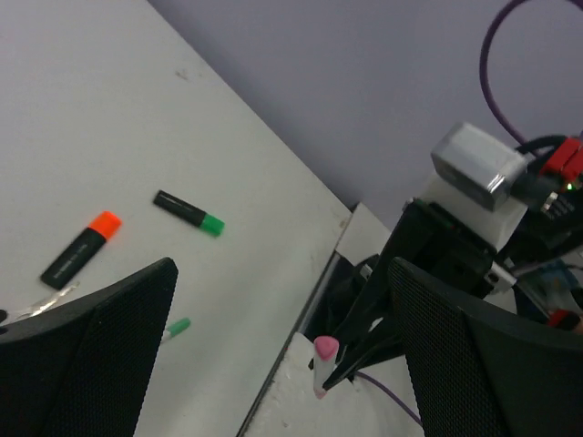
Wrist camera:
Operator: The surface at (293, 120): how much farther than the surface at (475, 379)? Tell me briefly.
Robot: The surface at (293, 120) is 708 mm farther back.
Operator: The surface at (557, 270): how much farther than the surface at (539, 374)? Tell me briefly.
Robot: The surface at (557, 270) is 1279 mm farther back.
Operator: The surface at (526, 309): how much farther than the surface at (505, 141)? Tell me briefly.
Robot: The surface at (526, 309) is 637 mm farther back.
Operator: How far back from the lens is the surface at (281, 180)? Tell me briefly.
Robot: Roughly 701 mm from the viewpoint.
Operator: Any idea how far the surface at (539, 374) is from the surface at (281, 180)? Tell me briefly.
Robot: It's about 652 mm.
Operator: Checking: how far is the surface at (557, 270) from the surface at (526, 309)? Tell me briefly.
Robot: I get 211 mm.
